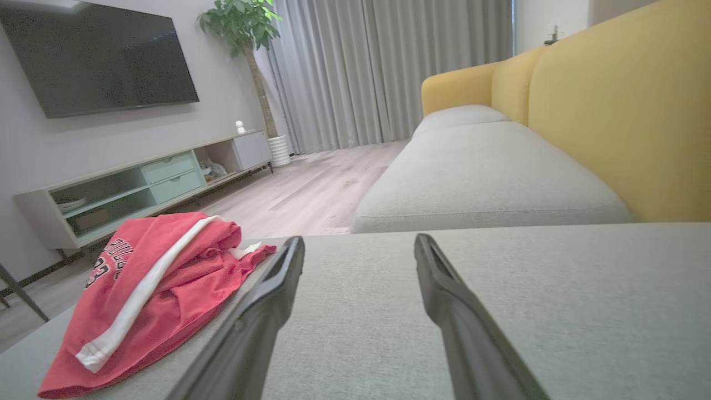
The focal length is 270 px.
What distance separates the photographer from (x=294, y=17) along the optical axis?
3.371 m

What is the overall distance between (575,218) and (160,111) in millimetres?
2860

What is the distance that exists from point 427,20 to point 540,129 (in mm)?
2639

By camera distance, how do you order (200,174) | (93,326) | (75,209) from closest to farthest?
(93,326) → (75,209) → (200,174)

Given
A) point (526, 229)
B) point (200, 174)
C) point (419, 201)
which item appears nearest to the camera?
point (526, 229)

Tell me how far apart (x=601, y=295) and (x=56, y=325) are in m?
0.697

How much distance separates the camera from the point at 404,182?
0.708 metres

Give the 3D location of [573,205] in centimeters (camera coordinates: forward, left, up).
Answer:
(49.0, -39.5, 3.2)

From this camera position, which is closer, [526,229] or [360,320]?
[360,320]

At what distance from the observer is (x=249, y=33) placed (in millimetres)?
2897

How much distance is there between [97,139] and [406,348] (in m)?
2.529

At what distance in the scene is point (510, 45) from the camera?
2881 mm

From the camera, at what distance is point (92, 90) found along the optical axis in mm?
1728

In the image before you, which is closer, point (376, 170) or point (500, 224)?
point (500, 224)

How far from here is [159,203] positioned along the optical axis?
1.941 meters

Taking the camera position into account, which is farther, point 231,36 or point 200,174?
point 231,36

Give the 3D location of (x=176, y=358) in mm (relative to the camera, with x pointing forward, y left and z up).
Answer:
(267, 178, -135)

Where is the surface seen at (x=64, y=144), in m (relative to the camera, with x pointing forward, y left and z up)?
(1.653, 1.856, 0.498)

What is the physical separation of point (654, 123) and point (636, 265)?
39.6cm

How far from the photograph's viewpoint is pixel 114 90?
1851 mm

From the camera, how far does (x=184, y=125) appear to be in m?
2.467

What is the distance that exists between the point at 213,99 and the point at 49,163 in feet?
5.099

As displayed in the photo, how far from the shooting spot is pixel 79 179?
5.131 feet
